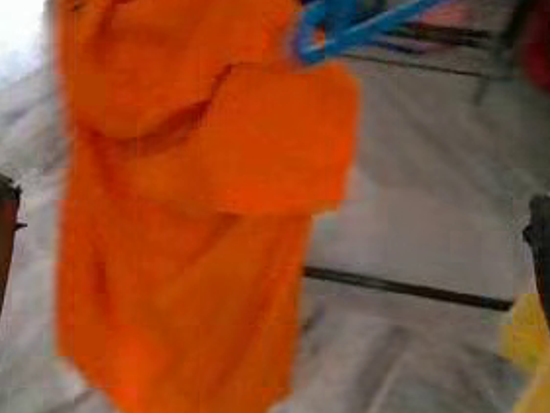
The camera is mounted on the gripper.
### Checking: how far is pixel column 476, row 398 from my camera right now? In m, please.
1.089 metres

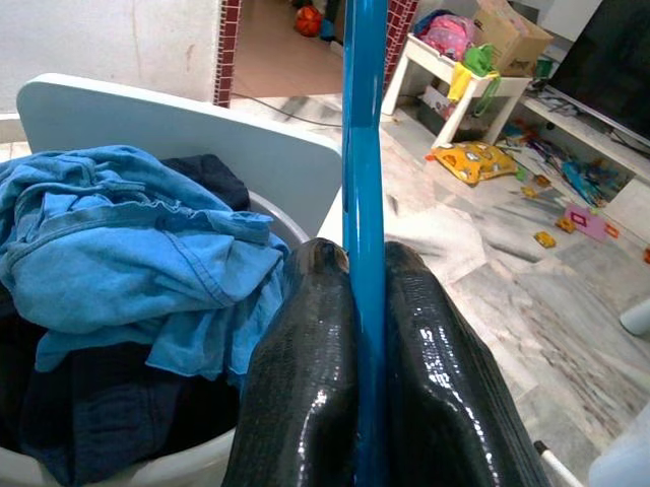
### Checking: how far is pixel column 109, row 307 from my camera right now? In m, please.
0.246 metres

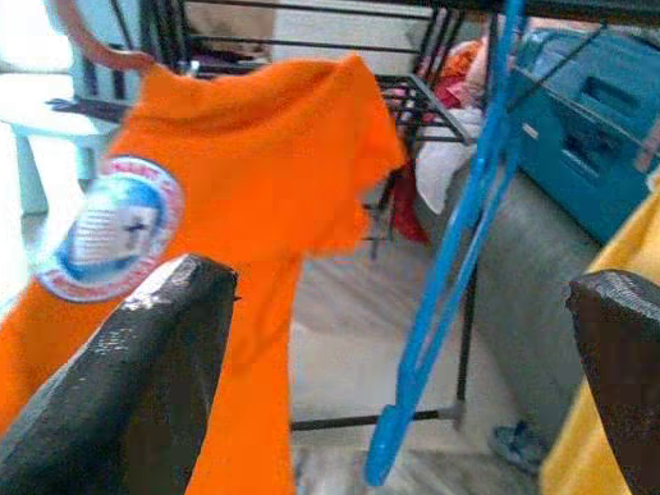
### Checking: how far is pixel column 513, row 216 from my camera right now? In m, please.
0.917 metres

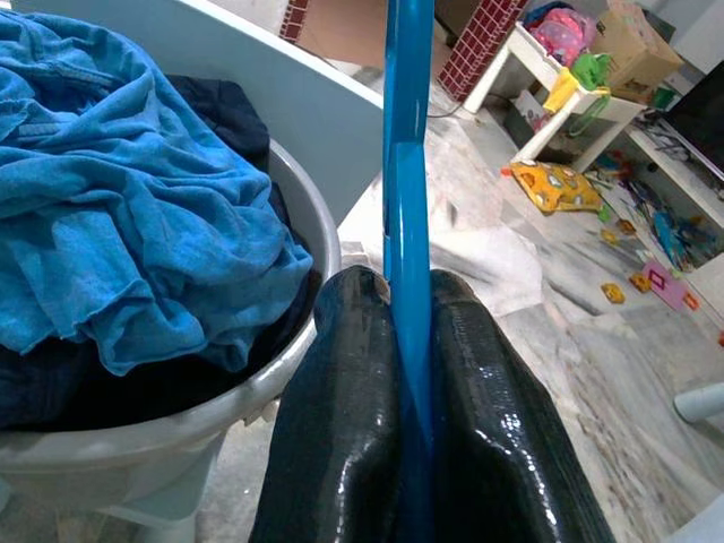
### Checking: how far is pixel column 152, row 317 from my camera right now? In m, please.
0.205 metres

